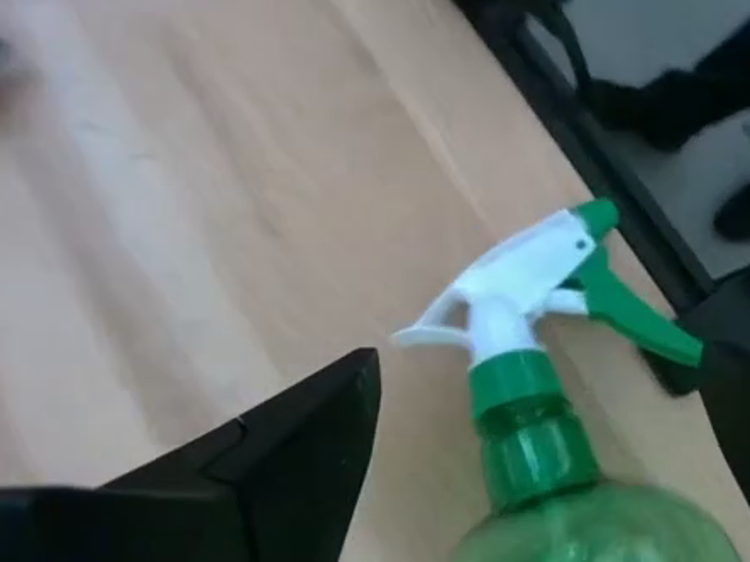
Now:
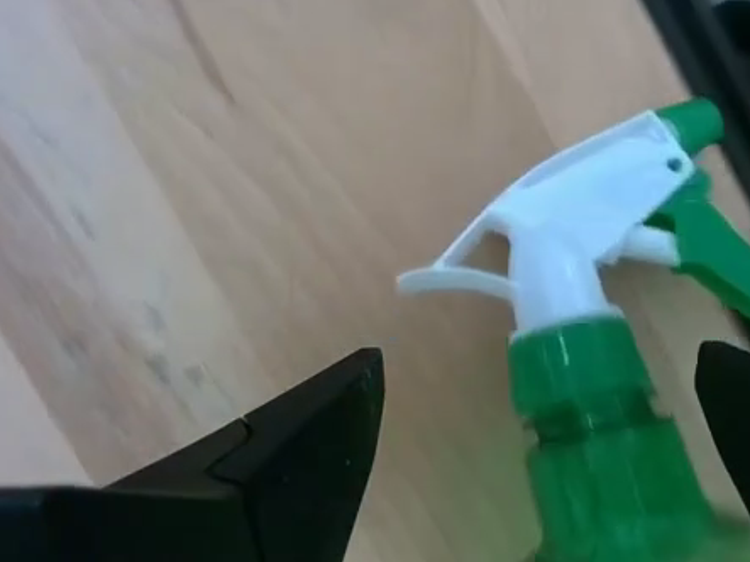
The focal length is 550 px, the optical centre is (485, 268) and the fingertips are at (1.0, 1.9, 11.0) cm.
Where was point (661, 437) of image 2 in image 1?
[570, 427]
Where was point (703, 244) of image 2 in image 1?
[604, 298]
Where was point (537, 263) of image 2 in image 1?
[484, 317]
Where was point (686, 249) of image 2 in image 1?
[592, 302]
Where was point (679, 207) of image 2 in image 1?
[586, 273]
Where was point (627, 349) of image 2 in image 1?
[546, 370]
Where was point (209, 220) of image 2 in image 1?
[267, 322]
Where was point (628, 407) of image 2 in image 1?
[547, 408]
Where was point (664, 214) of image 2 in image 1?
[575, 278]
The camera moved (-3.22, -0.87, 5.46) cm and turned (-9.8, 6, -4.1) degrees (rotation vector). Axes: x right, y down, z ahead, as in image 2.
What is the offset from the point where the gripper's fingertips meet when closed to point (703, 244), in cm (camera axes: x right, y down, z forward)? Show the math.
Match in image 1: (604, 298)
Lens distortion: small
With the camera's turn undone = (604, 298) rotated by (9.8, -6, 4.1) degrees = (546, 210)
Shift in x = 546 - 703 = -157 px
Pixels from centre = 546 - 485 = 61 px
Depth = (focal length * move right - pixels from centre * move ahead) / shift = (550 * (-3.22) - 61 * 5.46) / (-157) = (-1771 - 333.06) / (-157) = -2104.06 / (-157) = 13.4 cm
Right of the camera = (x - centre x) * depth / focal length = (703 - 485) * 13.4 / 550 = 5.3 cm
Down from the camera = (y - centre y) * depth / focal length = (244 - 268) * 13.4 / 550 = -0.6 cm
Offset = (right, down, depth) - fingertips = (5.3, -0.6, 13.4) - (1.0, 1.9, 11.0) = (4.3, -2.5, 2.4) cm
Between the fingers? no
